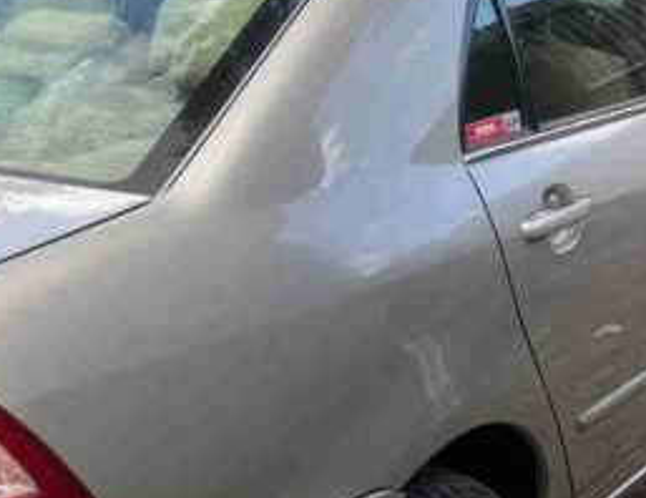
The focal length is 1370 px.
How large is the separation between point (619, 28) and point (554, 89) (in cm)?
37

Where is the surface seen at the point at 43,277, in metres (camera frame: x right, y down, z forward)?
(-0.34, 0.03, 1.64)

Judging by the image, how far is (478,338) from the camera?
218 cm

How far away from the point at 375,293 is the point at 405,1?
525mm

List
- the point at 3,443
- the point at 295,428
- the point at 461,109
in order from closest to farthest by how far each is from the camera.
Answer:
the point at 3,443
the point at 295,428
the point at 461,109

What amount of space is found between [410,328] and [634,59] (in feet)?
3.52

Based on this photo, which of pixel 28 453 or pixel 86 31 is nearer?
pixel 28 453

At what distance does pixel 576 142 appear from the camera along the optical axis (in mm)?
2519

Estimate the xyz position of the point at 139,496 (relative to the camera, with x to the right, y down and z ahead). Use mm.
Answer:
(-222, 301, 1636)

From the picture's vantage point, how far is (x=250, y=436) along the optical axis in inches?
69.8

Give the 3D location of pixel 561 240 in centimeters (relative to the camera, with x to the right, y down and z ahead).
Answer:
(40, -1, 239)

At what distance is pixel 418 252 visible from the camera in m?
2.07

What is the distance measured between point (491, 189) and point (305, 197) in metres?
0.43

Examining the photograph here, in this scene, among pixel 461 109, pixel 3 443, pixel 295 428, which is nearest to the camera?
pixel 3 443

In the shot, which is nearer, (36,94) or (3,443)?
(3,443)

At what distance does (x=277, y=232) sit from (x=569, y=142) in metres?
0.80

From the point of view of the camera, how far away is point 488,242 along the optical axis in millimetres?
2209

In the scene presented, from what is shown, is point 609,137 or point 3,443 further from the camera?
point 609,137

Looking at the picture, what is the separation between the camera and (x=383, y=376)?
1.98 m

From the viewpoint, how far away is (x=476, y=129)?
229cm

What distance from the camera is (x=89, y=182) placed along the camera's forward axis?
1879mm

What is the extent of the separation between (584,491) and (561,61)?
0.83 meters

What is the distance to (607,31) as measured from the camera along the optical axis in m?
2.79
